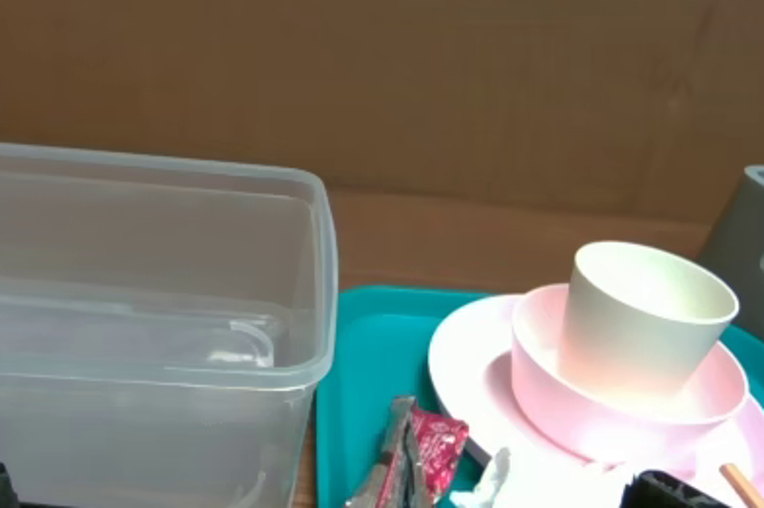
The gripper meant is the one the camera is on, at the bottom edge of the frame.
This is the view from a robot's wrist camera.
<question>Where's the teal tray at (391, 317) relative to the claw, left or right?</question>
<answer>Easy: right.</answer>
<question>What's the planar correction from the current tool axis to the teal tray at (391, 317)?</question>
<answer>Move 4.6 cm right and 14.4 cm down.</answer>
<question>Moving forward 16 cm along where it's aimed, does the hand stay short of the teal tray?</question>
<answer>yep</answer>
